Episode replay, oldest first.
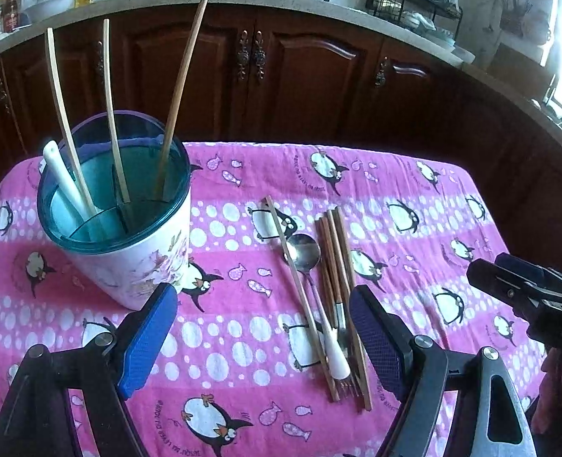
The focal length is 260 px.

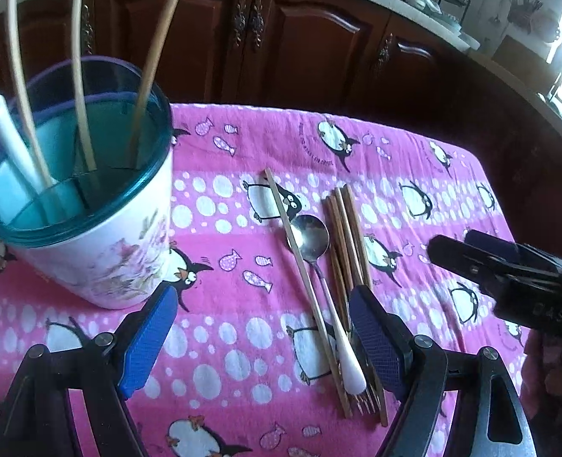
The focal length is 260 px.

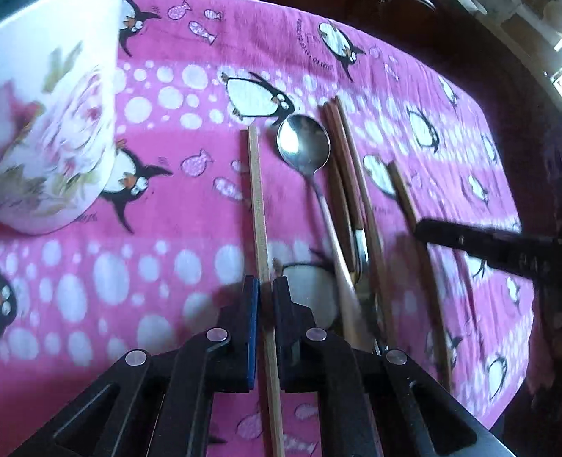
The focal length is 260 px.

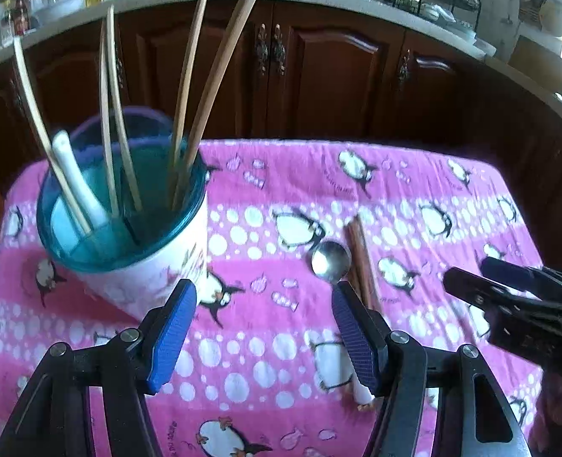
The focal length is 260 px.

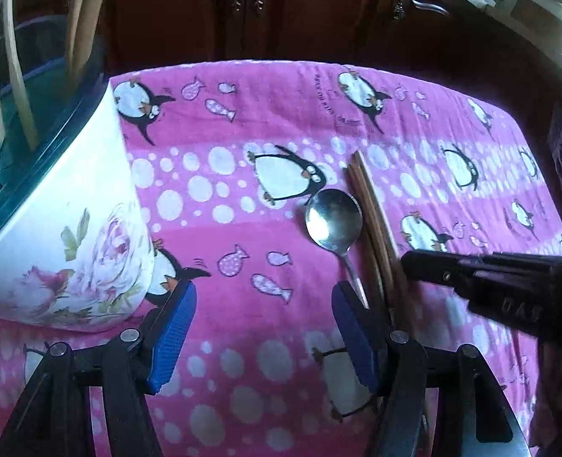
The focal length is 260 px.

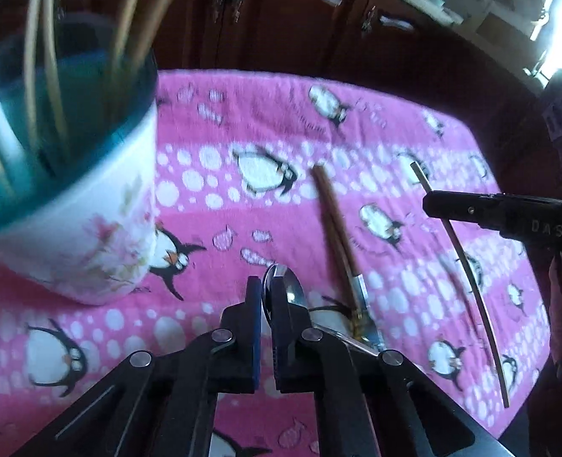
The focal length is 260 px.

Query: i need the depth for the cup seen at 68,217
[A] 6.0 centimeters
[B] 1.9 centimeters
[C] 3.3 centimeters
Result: [A] 6.0 centimeters
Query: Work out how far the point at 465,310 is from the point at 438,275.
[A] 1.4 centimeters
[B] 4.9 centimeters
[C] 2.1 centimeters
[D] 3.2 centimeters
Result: [B] 4.9 centimeters
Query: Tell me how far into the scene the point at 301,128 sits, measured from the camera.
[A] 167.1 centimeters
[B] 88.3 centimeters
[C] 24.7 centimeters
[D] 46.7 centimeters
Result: [C] 24.7 centimeters
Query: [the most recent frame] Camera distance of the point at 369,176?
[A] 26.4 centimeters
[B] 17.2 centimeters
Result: [A] 26.4 centimeters
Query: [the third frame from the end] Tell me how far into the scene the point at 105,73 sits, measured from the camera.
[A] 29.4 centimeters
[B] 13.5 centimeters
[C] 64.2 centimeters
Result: [B] 13.5 centimeters
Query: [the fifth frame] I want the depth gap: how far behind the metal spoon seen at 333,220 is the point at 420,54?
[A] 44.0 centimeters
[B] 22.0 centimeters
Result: [A] 44.0 centimeters
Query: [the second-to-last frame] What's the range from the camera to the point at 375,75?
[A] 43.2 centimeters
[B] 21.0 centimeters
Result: [B] 21.0 centimeters
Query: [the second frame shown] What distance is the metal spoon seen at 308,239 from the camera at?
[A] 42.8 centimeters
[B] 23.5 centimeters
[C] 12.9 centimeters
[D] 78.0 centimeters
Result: [B] 23.5 centimeters
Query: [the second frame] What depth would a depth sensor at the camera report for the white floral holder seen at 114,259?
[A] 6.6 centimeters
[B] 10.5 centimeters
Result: [B] 10.5 centimeters
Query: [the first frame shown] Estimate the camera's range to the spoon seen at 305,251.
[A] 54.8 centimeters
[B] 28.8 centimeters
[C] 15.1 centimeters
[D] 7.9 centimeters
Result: [B] 28.8 centimeters
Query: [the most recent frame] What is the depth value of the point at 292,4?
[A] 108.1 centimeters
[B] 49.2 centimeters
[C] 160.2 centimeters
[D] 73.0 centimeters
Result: [B] 49.2 centimeters
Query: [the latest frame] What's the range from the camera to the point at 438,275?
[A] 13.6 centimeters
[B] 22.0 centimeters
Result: [B] 22.0 centimeters
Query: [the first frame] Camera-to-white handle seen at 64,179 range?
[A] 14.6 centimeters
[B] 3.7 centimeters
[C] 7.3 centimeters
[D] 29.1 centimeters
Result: [A] 14.6 centimeters
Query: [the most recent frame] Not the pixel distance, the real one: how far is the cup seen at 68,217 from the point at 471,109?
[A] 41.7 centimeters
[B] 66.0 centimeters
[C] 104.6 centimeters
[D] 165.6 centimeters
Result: [C] 104.6 centimeters
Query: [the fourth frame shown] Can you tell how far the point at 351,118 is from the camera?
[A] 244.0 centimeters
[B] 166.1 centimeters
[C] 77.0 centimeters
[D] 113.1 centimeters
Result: [C] 77.0 centimeters
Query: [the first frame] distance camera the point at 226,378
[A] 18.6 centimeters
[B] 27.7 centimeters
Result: [A] 18.6 centimeters
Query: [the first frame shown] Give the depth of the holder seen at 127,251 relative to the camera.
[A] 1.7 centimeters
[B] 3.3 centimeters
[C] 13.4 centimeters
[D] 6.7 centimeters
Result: [C] 13.4 centimeters
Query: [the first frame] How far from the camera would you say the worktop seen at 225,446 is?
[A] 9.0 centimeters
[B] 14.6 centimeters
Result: [B] 14.6 centimeters
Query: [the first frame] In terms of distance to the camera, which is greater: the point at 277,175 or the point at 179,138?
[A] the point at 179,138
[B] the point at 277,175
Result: [A] the point at 179,138
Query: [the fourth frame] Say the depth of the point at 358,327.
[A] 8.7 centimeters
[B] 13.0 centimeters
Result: [A] 8.7 centimeters
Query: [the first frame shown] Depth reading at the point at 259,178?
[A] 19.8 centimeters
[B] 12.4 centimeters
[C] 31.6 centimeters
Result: [C] 31.6 centimeters
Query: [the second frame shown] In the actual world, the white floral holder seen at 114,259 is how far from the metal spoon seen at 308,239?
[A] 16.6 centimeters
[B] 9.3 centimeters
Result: [A] 16.6 centimeters
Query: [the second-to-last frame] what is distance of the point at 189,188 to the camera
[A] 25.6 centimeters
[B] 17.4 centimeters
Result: [B] 17.4 centimeters
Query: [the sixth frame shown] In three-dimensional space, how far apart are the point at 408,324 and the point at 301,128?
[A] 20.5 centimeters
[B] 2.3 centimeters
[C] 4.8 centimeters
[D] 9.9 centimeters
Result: [A] 20.5 centimeters
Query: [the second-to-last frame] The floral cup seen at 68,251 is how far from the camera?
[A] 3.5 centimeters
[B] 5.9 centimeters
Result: [B] 5.9 centimeters
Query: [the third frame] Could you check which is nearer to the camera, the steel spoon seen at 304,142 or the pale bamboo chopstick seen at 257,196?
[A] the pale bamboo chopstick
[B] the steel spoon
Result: [A] the pale bamboo chopstick
